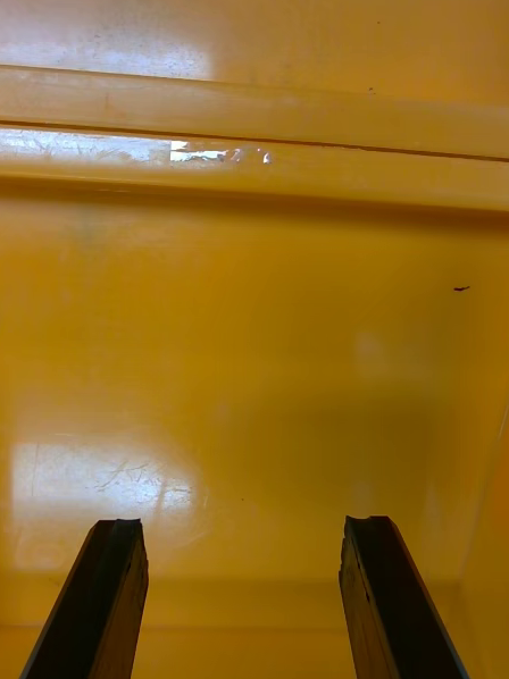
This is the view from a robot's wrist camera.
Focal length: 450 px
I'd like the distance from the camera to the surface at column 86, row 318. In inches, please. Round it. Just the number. 9
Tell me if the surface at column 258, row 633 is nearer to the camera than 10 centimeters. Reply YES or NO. NO.
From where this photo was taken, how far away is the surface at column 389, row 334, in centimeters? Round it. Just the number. 23
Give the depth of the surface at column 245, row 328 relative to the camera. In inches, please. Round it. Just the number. 9
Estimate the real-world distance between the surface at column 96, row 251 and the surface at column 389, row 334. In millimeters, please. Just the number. 150
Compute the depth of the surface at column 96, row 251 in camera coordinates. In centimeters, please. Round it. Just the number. 21
